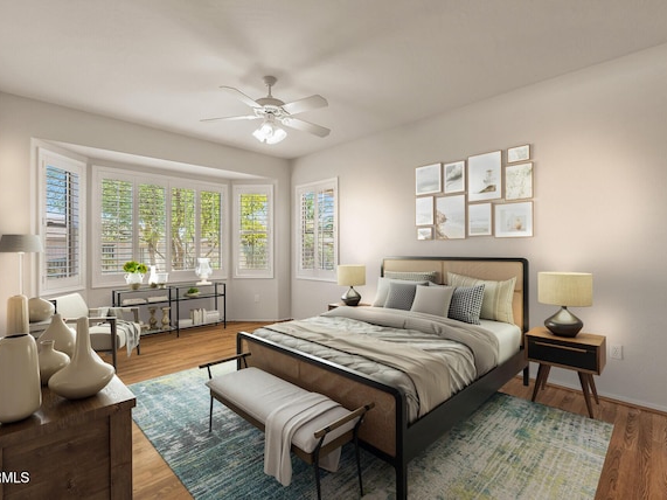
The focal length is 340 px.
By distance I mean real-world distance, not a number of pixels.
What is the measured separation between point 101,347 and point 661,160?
538 centimetres

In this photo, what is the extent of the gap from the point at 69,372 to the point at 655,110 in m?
4.31

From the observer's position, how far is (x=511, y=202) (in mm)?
3676

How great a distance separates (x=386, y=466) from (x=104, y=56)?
3.80m

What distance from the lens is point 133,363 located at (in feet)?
12.8

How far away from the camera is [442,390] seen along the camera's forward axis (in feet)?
7.20

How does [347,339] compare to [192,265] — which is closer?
[347,339]

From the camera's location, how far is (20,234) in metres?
3.46

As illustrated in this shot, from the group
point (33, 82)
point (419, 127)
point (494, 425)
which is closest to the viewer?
point (494, 425)

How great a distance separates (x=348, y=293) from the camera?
4782 millimetres

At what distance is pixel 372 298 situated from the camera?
194 inches

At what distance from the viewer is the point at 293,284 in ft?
20.2

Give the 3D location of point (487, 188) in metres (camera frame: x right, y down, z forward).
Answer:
(1.68, -0.67, 3.83)

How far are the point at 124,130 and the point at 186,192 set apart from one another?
1.42 m

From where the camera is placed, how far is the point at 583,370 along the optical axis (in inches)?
110

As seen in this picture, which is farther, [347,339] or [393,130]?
[393,130]

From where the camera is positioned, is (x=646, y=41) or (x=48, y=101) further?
(x=48, y=101)

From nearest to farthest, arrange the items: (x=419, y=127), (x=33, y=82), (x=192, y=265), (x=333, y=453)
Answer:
(x=333, y=453) → (x=33, y=82) → (x=419, y=127) → (x=192, y=265)

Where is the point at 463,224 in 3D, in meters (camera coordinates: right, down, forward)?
(1.49, -0.29, 4.03)

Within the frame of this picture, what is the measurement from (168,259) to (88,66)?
3000 mm

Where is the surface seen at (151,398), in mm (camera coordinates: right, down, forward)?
(-1635, 1332, 3016)

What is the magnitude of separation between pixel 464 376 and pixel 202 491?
1.79 m

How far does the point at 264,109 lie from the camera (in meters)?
3.06
